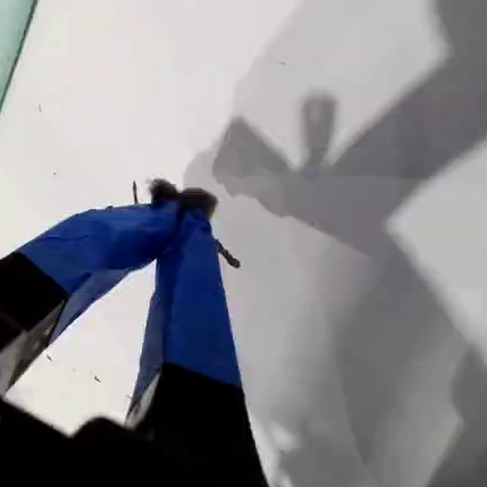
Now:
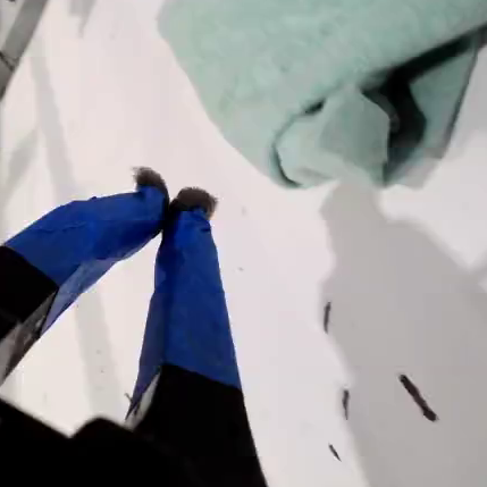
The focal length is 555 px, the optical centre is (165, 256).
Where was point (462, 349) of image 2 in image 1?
[216, 176]
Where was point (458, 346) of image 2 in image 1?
[212, 176]
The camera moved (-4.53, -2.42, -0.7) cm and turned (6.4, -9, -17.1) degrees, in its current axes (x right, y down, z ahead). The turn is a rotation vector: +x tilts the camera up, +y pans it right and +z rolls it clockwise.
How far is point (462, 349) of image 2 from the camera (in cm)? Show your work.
In image 1: (216, 176)
Lens distortion: small
With the camera's turn undone = (216, 176) rotated by (-6.4, 9, 17.1) degrees = (317, 268)
Parallax in x = 317 - 462 = -145 px
Pixels from centre = 317 - 165 = 152 px
Depth = (focal length × move right - pixels from centre × move ahead) / parallax = (555 × (-4.53) - 152 × (-0.7)) / (-145) = (-2514.15 - (-106.4)) / (-145) = -2407.75 / (-145) = 16.6 cm
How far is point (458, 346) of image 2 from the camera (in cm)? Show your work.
In image 1: (212, 176)
Lens distortion: small
With the camera's turn undone = (212, 176) rotated by (-6.4, 9, 17.1) degrees = (313, 267)
Parallax in x = 313 - 458 = -145 px
Pixels from centre = 313 - 165 = 148 px
Depth = (focal length × move right - pixels from centre × move ahead) / parallax = (555 × (-4.53) - 148 × (-0.7)) / (-145) = (-2514.15 - (-103.6)) / (-145) = -2410.55 / (-145) = 16.6 cm
